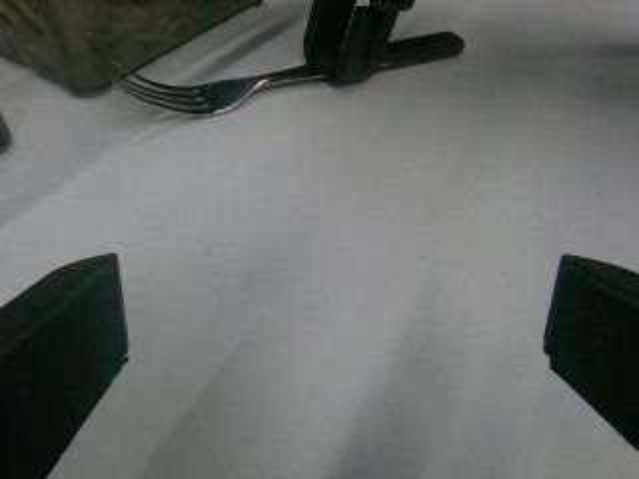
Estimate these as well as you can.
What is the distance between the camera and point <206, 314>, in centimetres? It's 13.8 centimetres away.
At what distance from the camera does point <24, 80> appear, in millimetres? 196 millimetres.
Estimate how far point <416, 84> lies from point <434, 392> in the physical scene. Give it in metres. That's roughly 0.175 metres.
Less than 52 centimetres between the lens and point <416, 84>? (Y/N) Y
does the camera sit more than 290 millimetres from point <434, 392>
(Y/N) N
